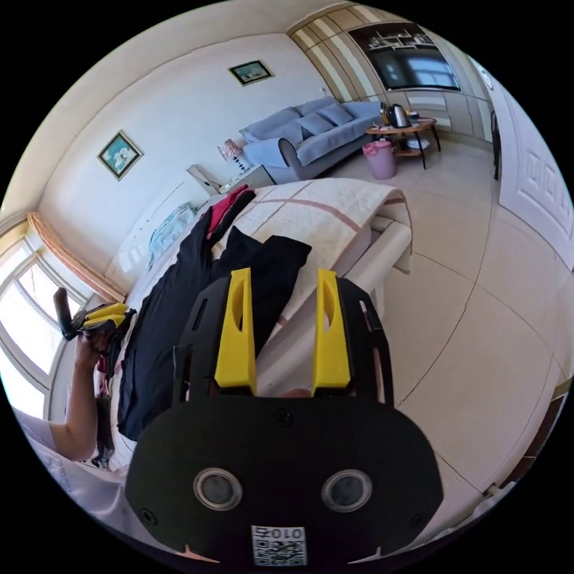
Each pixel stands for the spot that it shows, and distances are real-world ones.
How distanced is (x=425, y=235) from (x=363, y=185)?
2.919ft

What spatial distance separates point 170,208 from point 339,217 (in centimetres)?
258.8

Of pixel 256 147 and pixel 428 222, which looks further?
pixel 256 147

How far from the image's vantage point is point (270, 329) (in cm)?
26.6

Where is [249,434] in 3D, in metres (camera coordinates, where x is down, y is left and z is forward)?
(0.044, 0.012, 0.039)

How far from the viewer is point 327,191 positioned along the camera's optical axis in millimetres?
312

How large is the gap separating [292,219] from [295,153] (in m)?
1.779

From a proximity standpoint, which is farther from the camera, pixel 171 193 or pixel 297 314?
pixel 171 193

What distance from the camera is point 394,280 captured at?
0.792m

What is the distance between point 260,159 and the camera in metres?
1.748

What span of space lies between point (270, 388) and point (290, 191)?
0.506 meters

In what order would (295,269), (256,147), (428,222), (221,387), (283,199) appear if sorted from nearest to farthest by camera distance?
(221,387)
(295,269)
(283,199)
(428,222)
(256,147)

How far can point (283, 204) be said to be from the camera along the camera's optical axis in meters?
0.374

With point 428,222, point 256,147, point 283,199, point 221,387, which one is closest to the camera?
point 221,387

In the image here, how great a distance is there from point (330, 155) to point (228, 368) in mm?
2350

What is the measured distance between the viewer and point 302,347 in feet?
1.049

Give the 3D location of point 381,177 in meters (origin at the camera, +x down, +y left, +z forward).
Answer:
(-1.160, -0.963, 1.299)

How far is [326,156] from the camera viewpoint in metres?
1.589

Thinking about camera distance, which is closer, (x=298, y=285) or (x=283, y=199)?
(x=298, y=285)

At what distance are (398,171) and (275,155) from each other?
134.1cm

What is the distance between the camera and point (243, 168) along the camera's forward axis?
204.8 centimetres

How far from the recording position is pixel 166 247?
1657 millimetres

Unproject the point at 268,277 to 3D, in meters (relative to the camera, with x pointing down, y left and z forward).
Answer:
(-0.022, 0.028, 0.244)
